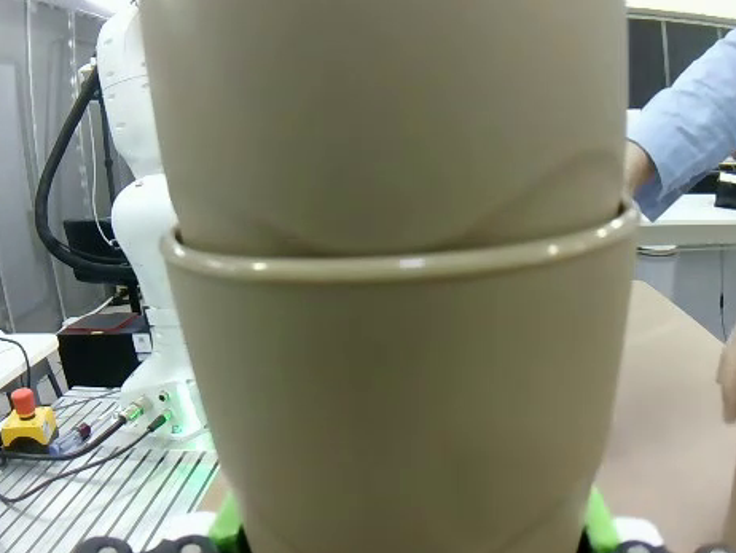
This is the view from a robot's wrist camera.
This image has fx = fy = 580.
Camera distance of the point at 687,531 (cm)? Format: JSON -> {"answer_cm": 35.3}
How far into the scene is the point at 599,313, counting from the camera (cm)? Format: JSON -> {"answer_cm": 7.2}
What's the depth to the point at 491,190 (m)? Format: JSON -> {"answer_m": 0.062}
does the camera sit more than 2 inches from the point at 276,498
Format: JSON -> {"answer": true}
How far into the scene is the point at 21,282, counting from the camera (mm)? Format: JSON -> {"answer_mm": 3702}
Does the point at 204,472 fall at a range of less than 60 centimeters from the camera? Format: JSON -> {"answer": false}
